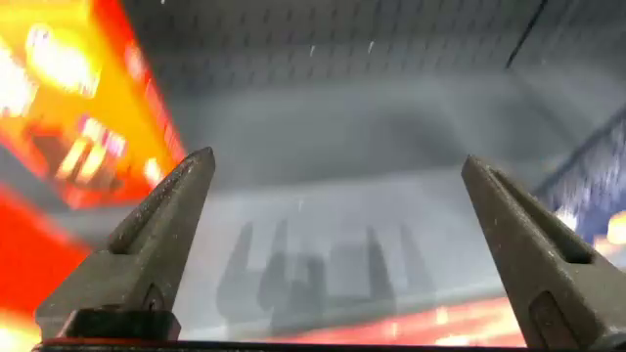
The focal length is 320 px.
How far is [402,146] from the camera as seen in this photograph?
0.356 meters

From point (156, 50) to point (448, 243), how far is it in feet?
1.169

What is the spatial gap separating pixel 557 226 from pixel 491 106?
374mm

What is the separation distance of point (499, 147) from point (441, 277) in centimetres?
18.6

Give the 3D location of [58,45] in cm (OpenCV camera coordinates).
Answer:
(-14.3, -7.7, 17.8)

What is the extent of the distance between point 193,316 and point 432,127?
0.316 m

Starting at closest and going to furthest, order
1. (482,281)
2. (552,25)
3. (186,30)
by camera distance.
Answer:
(482,281)
(186,30)
(552,25)

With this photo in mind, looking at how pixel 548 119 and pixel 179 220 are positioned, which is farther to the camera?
pixel 548 119

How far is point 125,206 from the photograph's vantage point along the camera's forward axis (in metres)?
0.298

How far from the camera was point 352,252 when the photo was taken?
275 mm

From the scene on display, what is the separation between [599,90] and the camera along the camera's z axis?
1.459 ft

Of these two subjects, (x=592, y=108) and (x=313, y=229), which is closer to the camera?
(x=313, y=229)

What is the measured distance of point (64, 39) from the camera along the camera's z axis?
176mm

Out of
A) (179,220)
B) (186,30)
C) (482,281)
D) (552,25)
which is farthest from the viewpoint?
(552,25)

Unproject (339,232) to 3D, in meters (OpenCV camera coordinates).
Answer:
(0.025, 0.045, 0.287)

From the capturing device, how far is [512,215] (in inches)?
3.74

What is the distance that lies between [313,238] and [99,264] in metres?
0.218

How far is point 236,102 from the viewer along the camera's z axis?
393 millimetres

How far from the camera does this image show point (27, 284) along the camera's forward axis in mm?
121

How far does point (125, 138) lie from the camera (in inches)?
9.54

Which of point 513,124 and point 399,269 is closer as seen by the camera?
point 399,269

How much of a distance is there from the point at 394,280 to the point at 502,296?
8.8cm

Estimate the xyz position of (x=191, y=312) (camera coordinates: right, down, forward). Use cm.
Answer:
(-9.1, 9.9, 24.1)
